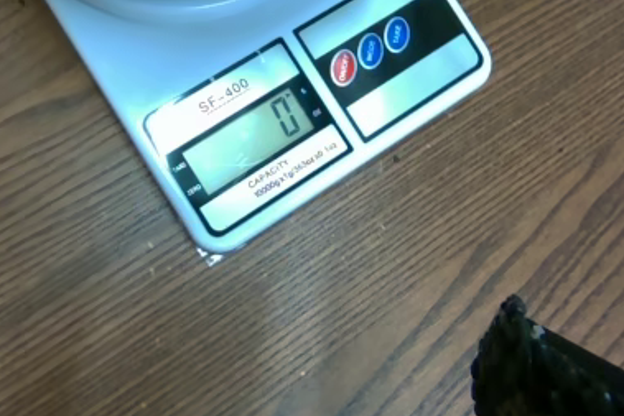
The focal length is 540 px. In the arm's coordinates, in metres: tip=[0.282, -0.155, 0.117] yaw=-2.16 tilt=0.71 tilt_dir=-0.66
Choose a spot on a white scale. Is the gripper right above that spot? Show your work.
White scale: at (265, 83)
Spot straight below the gripper: (216, 310)
Gap right in the image: about 0.018 m
Gap up in the image: about 0.089 m
Image right, in the arm's axes = (cos(yaw), sin(yaw)) = (cos(-2.16), sin(-2.16)) = (-0.556, -0.831)
Image up, in the arm's axes = (-sin(yaw), cos(yaw)) = (0.831, -0.556)
Move = gap right * image right + gap up * image up = 0.018 * (-0.556, -0.831) + 0.089 * (0.831, -0.556) = (0.064, -0.064) m
Goal = tip + move = (0.282, -0.155) + (0.064, -0.064) = (0.346, -0.219) m
Distance to move = sqrt(0.064^2 + (-0.064)^2) = 0.091 m
Lined up (within 0.02 m)? 0.091 >= 0.02, so no
